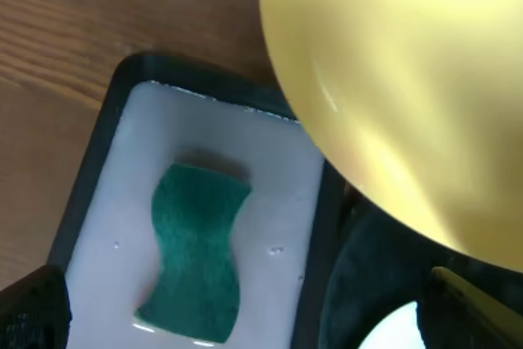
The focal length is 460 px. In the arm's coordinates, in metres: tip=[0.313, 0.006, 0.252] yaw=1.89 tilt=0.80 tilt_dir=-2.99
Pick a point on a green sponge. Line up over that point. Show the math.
Green sponge: pixel (190, 309)
Where the gripper would land: (183, 284)
Gap right in the image ≈ 0.005 m
Gap up in the image ≈ -0.015 m
Image right, in the arm's axes = (cos(yaw), sin(yaw)) = (cos(1.89), sin(1.89)) = (-0.314, 0.949)
Image up, in the arm's axes = (-sin(yaw), cos(yaw)) = (-0.949, -0.314)
Move = gap right × image right + gap up × image up = 0.005 × (-0.314, 0.949) + (-0.015) × (-0.949, -0.314) = (0.013, 0.009) m
Goal = tip + move = (0.313, 0.006) + (0.013, 0.009) = (0.326, 0.015) m
Length of the move = √(0.013² + 0.009²) = 0.016 m
Lined up to begin with (within 0.02 m)? 0.016 < 0.02, so yes
